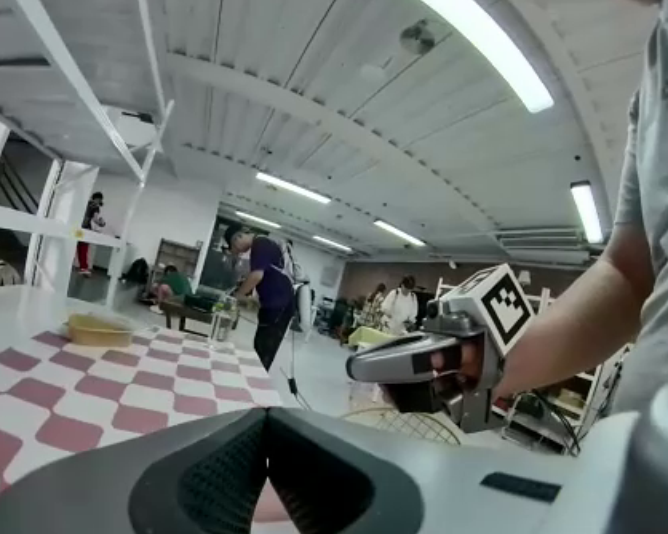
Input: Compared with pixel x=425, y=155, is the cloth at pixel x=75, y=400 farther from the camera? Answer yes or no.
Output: No.
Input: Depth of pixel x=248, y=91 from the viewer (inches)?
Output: 77.8 in.
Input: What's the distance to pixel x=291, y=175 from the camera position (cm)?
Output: 400.3 cm.
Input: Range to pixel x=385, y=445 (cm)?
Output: 6.4 cm.
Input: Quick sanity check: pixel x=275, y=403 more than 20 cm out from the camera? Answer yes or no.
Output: Yes.
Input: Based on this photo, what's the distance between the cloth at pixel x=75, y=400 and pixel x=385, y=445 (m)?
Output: 0.432 m.
